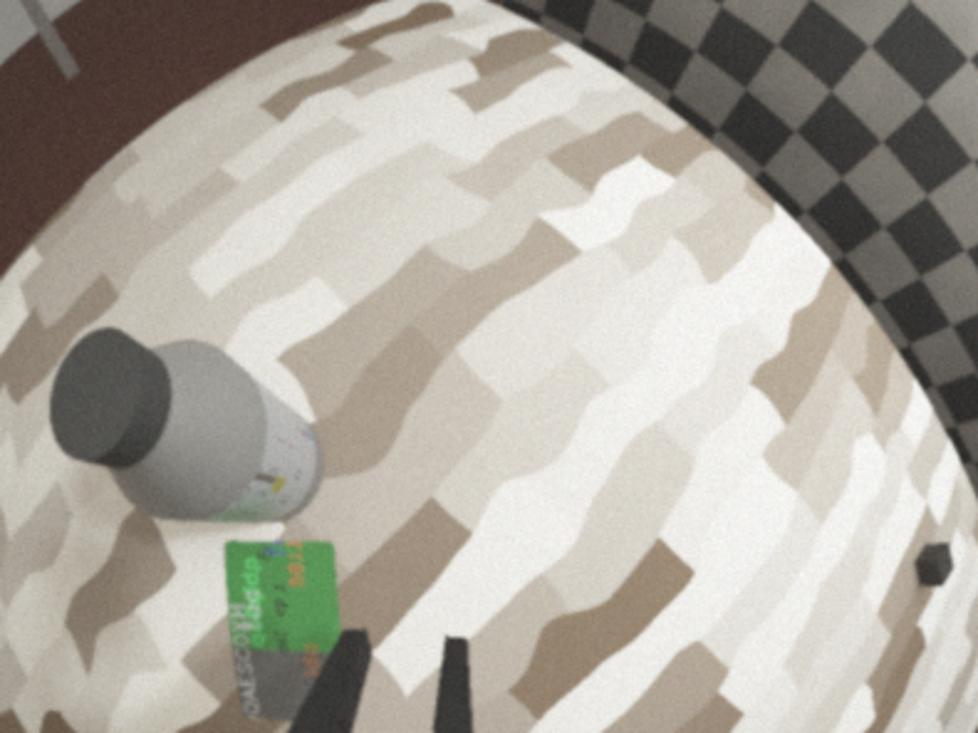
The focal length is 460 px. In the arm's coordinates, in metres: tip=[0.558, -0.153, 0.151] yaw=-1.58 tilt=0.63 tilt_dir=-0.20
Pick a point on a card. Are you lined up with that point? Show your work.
Card: at (281, 620)
Where the gripper would land, going straight down: (419, 596)
Error right in the image ≈ -0.063 m
Error up in the image ≈ -0.015 m
Image right, in the arm's axes = (cos(yaw), sin(yaw)) = (cos(-1.58), sin(-1.58)) = (-0.009, -1.000)
Image up, in the arm's axes = (-sin(yaw), cos(yaw)) = (1.000, -0.009)
Move = error right × image right + error up × image up = -0.063 × (-0.009, -1.000) + (-0.015) × (1.000, -0.009) = (-0.014, 0.063) m
Goal = tip + move = (0.558, -0.153) + (-0.014, 0.063) = (0.544, -0.090) m
Length of the move = √((-0.014)² + 0.063²) = 0.065 m
Lined up (within 0.02 m)? 0.065 ≥ 0.02, so no
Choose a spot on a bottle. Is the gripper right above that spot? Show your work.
Bottle: at (184, 429)
Where the gripper would land, going straight down: (419, 596)
Error right in the image ≈ -0.054 m
Error up in the image ≈ 0.051 m
Image right, in the arm's axes = (cos(yaw), sin(yaw)) = (cos(-1.58), sin(-1.58)) = (-0.009, -1.000)
Image up, in the arm's axes = (-sin(yaw), cos(yaw)) = (1.000, -0.009)
Move = error right × image right + error up × image up = -0.054 × (-0.009, -1.000) + 0.051 × (1.000, -0.009) = (0.051, 0.054) m
Goal = tip + move = (0.558, -0.153) + (0.051, 0.054) = (0.609, -0.099) m
Length of the move = √(0.051² + 0.054²) = 0.074 m
Lined up (within 0.02 m)? 0.074 ≥ 0.02, so no
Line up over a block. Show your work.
Block: at (934, 565)
Where the gripper would land, going straight down: (419, 596)
Error right in the image ≈ 0.337 m
Error up in the image ≈ -0.013 m (as if seen from straight overhead; perspective puts the point's pixel above the landing spot)
Image right, in the arm's axes = (cos(yaw), sin(yaw)) = (cos(-1.58), sin(-1.58)) = (-0.009, -1.000)
Image up, in the arm's axes = (-sin(yaw), cos(yaw)) = (1.000, -0.009)
Move = error right × image right + error up × image up = 0.337 × (-0.009, -1.000) + (-0.013) × (1.000, -0.009) = (-0.016, -0.337) m
Goal = tip + move = (0.558, -0.153) + (-0.016, -0.337) = (0.542, -0.490) m
Length of the move = √((-0.016)² + (-0.337)²) = 0.337 m
Already lined up (within 0.02 m)? 0.337 ≥ 0.02, so no
